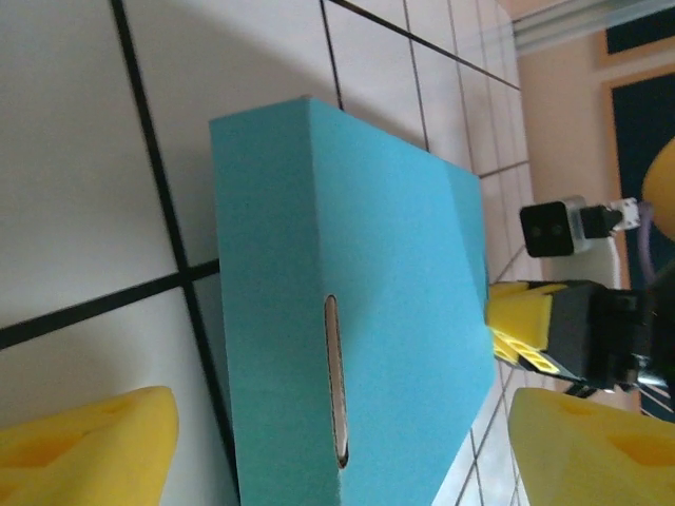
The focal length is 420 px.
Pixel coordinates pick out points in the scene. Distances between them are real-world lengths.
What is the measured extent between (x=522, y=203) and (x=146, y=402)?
53.9 centimetres

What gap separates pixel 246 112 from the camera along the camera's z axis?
3.68 inches

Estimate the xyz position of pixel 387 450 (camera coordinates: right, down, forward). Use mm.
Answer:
(15, 58, 124)

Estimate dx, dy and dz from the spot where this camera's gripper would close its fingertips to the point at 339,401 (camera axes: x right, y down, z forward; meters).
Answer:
(-0.001, 0.000, 0.003)

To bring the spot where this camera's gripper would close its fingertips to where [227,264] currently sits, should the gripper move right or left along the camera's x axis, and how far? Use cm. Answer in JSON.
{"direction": "left", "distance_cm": 2.7}

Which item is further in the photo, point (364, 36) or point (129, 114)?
point (364, 36)

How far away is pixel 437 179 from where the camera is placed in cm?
18.1

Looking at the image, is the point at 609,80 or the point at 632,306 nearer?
the point at 632,306

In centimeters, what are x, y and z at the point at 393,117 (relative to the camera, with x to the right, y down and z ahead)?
(3.3, -7.7, 23.3)

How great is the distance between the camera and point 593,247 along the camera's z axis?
297 mm

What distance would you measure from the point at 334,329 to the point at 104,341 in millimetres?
54

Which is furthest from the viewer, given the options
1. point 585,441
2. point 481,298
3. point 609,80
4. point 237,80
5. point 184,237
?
point 609,80

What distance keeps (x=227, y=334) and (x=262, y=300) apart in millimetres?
13

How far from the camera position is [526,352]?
0.847 feet

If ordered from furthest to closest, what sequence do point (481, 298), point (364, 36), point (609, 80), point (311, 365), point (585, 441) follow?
point (609, 80) → point (481, 298) → point (364, 36) → point (311, 365) → point (585, 441)

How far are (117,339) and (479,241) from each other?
0.679 feet

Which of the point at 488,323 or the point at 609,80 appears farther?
the point at 609,80

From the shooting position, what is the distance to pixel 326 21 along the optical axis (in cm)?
18.3

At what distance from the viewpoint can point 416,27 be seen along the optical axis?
271 millimetres

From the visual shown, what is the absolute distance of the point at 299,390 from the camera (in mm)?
97

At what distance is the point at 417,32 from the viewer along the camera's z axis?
0.895ft

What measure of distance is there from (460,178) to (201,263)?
0.490 feet

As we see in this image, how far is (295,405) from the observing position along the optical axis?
0.10m

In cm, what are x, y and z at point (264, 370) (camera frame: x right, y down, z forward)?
(-1.7, 2.7, 9.9)

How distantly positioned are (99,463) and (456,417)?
160mm

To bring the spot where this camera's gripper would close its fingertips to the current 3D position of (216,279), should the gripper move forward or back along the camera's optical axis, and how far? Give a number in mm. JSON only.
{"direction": "forward", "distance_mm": 30}

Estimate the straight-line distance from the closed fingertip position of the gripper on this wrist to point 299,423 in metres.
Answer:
0.01
